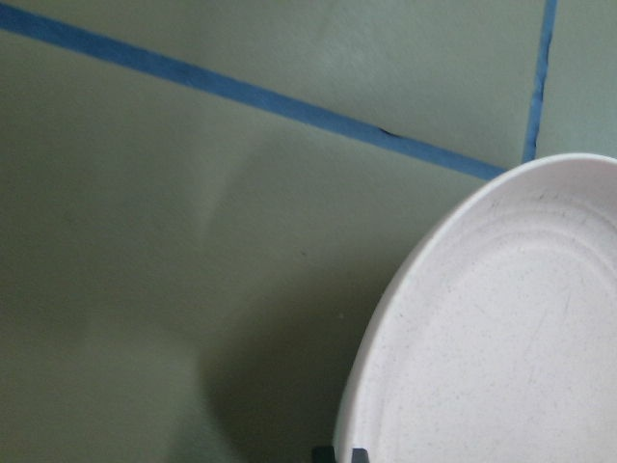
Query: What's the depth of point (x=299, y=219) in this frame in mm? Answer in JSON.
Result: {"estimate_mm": 216}
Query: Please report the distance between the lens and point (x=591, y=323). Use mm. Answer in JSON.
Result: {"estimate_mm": 231}
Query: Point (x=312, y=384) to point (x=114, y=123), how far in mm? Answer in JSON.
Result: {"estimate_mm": 148}
